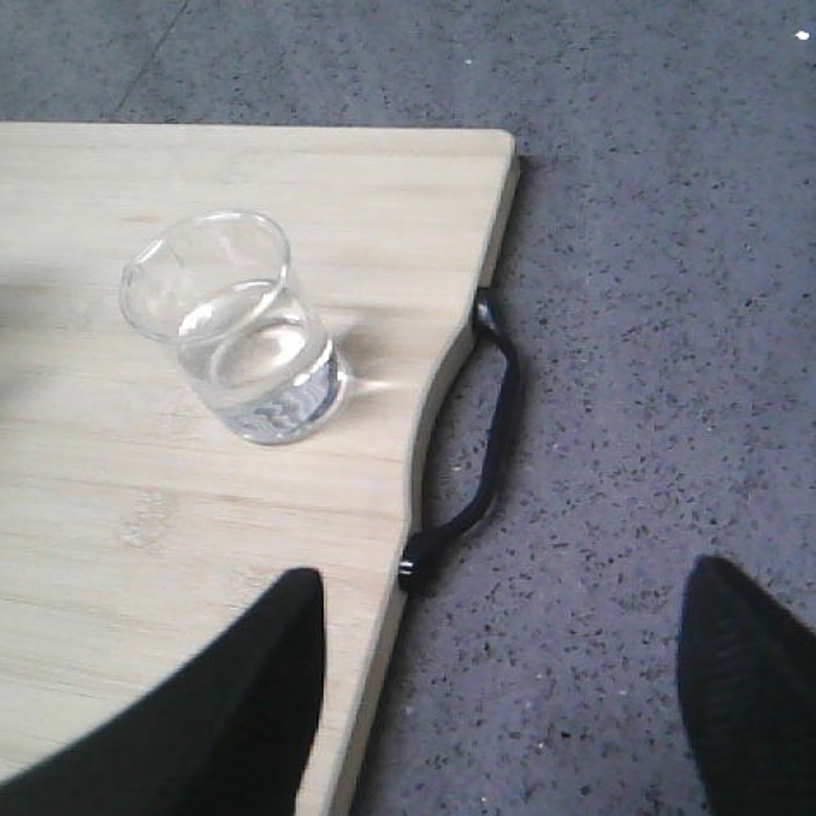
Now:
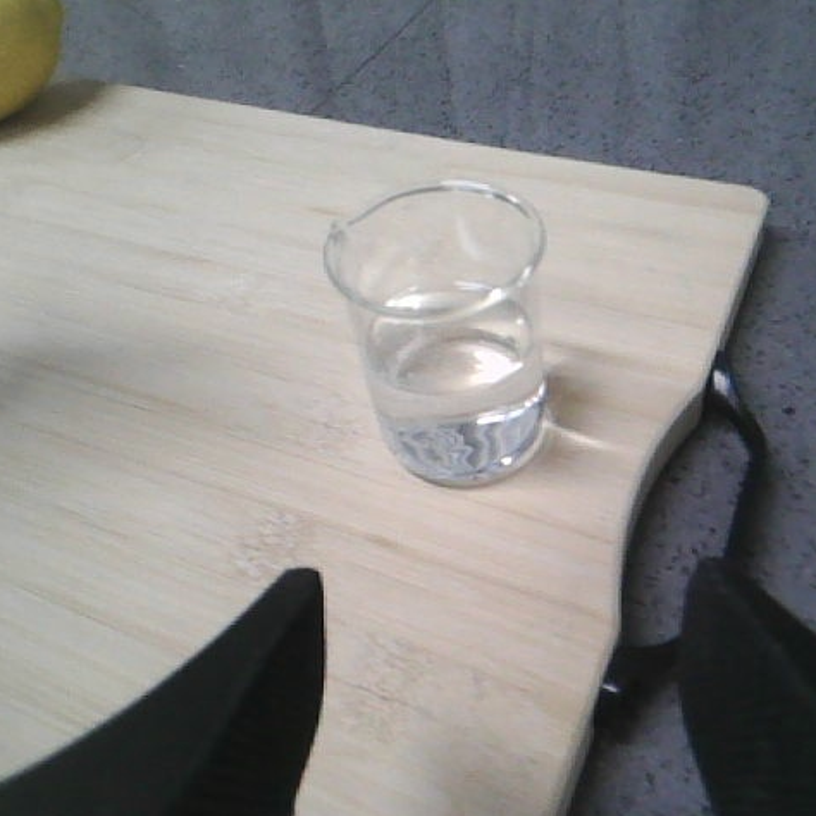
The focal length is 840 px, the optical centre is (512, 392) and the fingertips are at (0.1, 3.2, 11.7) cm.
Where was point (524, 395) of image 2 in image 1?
[315, 365]
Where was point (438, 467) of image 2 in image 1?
[265, 432]
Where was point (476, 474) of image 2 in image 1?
[295, 431]
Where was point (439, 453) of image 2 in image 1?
[265, 422]
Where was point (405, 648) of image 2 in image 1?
[258, 571]
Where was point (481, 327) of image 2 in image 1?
[273, 315]
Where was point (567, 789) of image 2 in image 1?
[382, 637]
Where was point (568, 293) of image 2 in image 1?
[354, 259]
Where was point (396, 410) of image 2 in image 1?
[220, 399]
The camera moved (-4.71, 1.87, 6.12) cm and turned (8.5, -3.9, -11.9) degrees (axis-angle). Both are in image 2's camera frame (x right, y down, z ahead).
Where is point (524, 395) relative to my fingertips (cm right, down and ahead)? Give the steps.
In image 1: (315, 365)
Lens distortion: small
Corrected for the turn = (315, 365) rotated by (-8.5, 3.9, 11.9) degrees = (371, 455)
Disparity in x = 371 - 524 = -153 px
Pixels from centre = 371 - 512 = -141 px
Depth = (focal length × move right - pixels from centre × move ahead) / disparity = (840 × (-4.71) - (-141) × 6.12) / (-153) = (-3956.4 - (-862.92)) / (-153) = -3093.48 / (-153) = 20.2 cm
Right of the camera = (x - centre x) × depth / focal length = (524 - 512) × 20.2 / 840 = 0.3 cm
Down from the camera = (y - centre y) × depth / focal length = (395 - 392) × 20.2 / 840 = 0.1 cm
Offset = (right, down, depth) - fingertips = (0.3, 0.1, 20.2) - (0.1, 3.2, 11.7) = (0.2, -3.1, 8.5) cm
Between the fingers? no
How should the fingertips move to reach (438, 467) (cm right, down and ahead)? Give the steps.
In image 1: (265, 432)
Lens distortion: small
Corrected for the turn = (265, 432) rotated by (-8.5, 3.9, 11.9) degrees = (307, 510)
Disparity in x = 307 - 438 = -131 px
Pixels from centre = 307 - 512 = -205 px
Depth = (focal length × move right - pixels from centre × move ahead) / disparity = (840 × (-4.71) - (-205) × 6.12) / (-131) = (-3956.4 - (-1254.6)) / (-131) = -2701.8 / (-131) = 20.6 cm
Right of the camera = (x - centre x) × depth / focal length = (438 - 512) × 20.6 / 840 = -1.8 cm
Down from the camera = (y - centre y) × depth / focal length = (467 - 392) × 20.6 / 840 = 1.8 cm
Offset = (right, down, depth) - fingertips = (-1.8, 1.8, 20.6) - (0.1, 3.2, 11.7) = (-1.9, -1.4, 8.9) cm
Between the fingers? no
